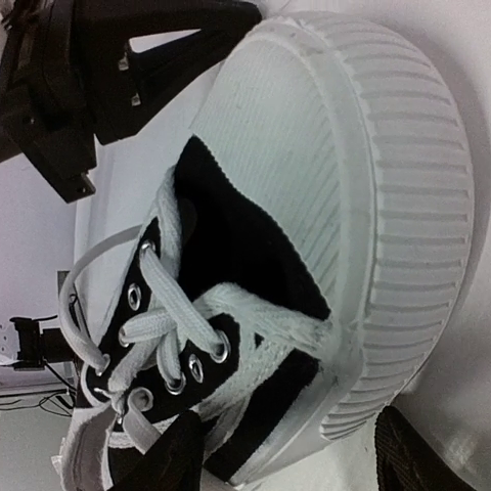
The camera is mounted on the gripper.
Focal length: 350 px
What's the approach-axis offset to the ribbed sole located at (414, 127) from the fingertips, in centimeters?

The ribbed sole located at (414, 127) is 1.0 centimeters ahead.

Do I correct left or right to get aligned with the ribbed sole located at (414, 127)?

Easy: right.

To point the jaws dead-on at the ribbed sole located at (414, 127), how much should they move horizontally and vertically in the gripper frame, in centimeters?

To line the gripper up with the ribbed sole located at (414, 127) in its own frame, it should move 2.4 centimeters to the right and 8.0 centimeters up.

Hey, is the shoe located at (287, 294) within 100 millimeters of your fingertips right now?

Yep

